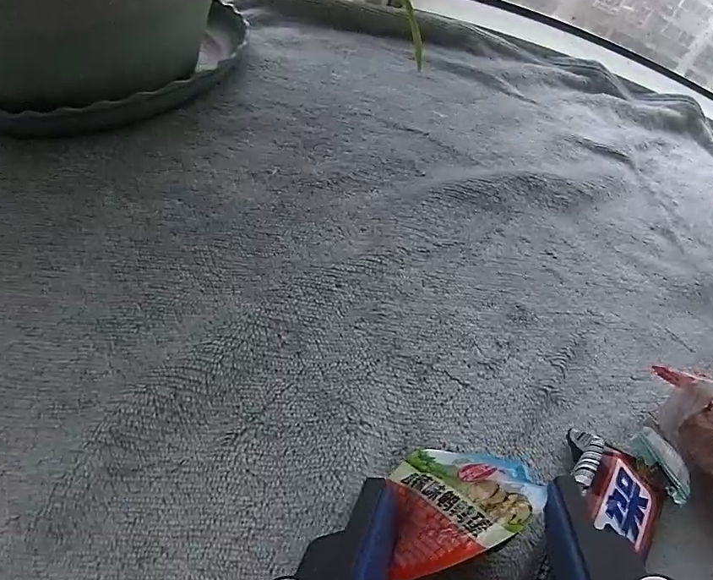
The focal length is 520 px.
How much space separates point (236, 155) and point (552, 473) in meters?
0.162

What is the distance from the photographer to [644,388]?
0.167 meters

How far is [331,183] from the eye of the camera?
7.84 inches

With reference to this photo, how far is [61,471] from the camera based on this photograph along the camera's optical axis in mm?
110

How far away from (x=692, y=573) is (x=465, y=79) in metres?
0.283

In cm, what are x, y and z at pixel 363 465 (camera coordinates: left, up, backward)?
(-0.1, -4.5, -12.9)

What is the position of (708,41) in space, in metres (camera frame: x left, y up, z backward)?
(-0.313, 0.254, -0.372)

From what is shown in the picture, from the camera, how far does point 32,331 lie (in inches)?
5.22

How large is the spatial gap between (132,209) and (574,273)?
6.72 inches

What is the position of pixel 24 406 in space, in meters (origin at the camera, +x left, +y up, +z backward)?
(0.092, -0.027, -0.118)

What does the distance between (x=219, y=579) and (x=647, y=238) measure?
0.788ft

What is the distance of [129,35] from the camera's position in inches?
6.86

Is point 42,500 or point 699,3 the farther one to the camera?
point 699,3

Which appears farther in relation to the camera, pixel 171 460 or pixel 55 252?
pixel 55 252

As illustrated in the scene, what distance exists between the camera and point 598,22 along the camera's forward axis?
0.371 meters

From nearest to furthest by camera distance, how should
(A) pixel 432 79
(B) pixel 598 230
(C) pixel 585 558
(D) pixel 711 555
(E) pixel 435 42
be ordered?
(C) pixel 585 558 < (D) pixel 711 555 < (B) pixel 598 230 < (A) pixel 432 79 < (E) pixel 435 42

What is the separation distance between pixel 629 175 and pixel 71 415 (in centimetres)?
29.7

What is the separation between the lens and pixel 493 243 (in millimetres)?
199

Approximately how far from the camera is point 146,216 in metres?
0.169

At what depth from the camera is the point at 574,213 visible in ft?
0.749

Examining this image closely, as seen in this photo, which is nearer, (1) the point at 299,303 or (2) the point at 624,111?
(1) the point at 299,303

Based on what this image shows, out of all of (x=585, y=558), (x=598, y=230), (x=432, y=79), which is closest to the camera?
(x=585, y=558)
